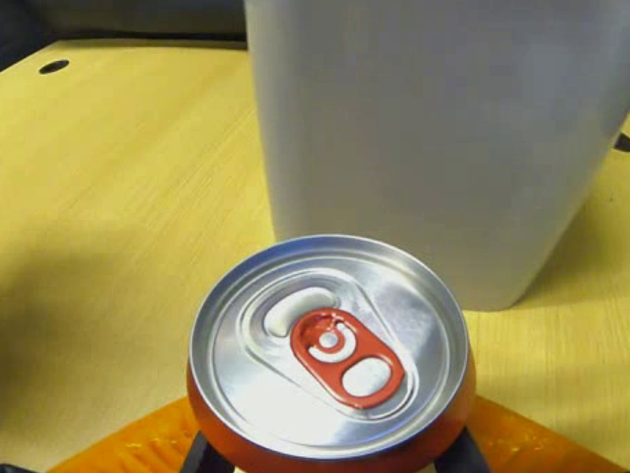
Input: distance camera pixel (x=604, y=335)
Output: 25.8 centimeters
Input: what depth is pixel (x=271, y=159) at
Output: 24.6 centimeters
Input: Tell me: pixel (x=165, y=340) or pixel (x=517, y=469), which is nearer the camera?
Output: Pixel (x=517, y=469)
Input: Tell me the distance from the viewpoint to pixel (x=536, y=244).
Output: 23.1 centimeters
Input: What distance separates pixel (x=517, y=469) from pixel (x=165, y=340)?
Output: 23.6 centimeters
